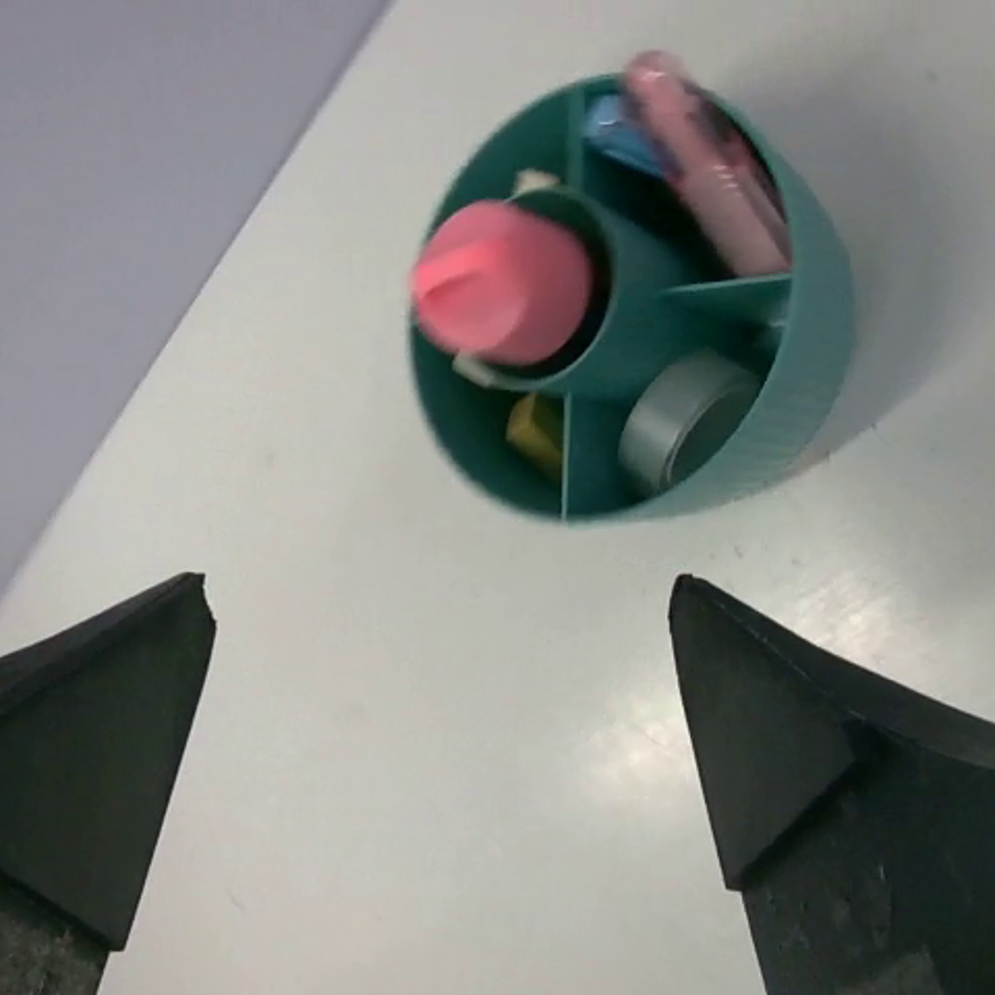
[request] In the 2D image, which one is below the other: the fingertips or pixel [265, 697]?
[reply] Pixel [265, 697] appears below the fingertips in the 2D image.
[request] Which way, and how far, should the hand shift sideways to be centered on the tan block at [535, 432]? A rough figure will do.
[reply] From here, 3 cm to the right.
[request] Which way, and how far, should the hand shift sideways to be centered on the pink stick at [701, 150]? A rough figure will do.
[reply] From here, 7 cm to the right.
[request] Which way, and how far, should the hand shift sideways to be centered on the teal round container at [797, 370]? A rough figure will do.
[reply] From here, 10 cm to the right.
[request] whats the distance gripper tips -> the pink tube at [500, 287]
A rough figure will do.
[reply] Estimated at 10 cm.
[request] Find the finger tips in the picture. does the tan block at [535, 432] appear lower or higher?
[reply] In the picture, the tan block at [535, 432] appears higher than the finger tips.
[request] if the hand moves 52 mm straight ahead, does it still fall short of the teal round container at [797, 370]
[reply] Yes
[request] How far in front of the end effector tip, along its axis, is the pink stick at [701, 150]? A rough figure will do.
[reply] I'd say 15 cm.
